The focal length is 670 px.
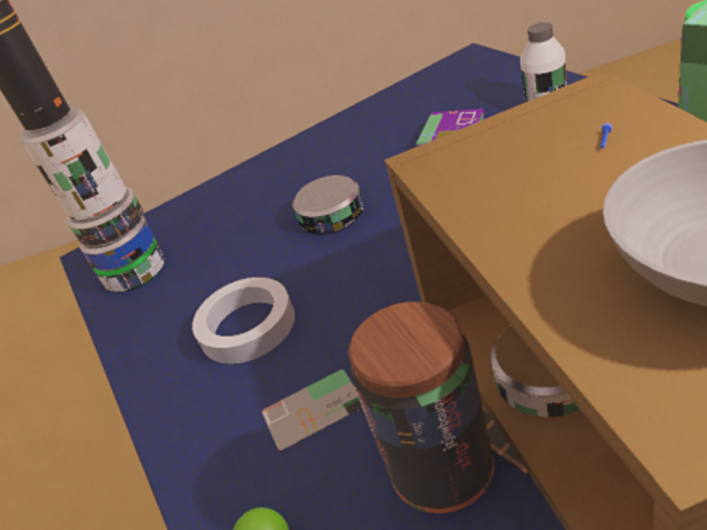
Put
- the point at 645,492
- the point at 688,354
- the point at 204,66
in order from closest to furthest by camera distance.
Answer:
the point at 688,354, the point at 645,492, the point at 204,66

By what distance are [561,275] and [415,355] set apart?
0.331ft

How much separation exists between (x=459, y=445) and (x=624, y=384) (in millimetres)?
152

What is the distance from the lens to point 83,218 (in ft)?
2.546

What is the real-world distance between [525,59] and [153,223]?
0.547 metres

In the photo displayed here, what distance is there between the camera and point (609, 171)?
0.460 meters

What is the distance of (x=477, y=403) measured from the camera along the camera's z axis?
45.5 centimetres

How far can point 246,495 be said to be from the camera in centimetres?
55.6

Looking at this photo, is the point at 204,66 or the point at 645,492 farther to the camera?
the point at 204,66

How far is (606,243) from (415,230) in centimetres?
19.8

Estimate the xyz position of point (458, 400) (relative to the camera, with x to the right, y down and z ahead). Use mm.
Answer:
(67, 86, 428)

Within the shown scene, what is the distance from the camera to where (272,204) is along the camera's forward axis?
2.990ft

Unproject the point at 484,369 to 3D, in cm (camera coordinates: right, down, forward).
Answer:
(11.2, 8.9, 57.4)

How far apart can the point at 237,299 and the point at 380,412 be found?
13.96 inches

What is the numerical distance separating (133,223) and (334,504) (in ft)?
1.444

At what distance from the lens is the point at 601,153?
0.479 m

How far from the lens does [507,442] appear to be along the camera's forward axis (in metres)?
0.531

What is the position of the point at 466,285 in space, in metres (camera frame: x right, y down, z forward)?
(0.105, 0.019, 0.629)

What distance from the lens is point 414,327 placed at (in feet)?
1.454

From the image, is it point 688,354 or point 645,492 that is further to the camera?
point 645,492

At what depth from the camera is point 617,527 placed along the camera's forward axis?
1.448ft

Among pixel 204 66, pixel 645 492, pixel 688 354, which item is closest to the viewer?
pixel 688 354
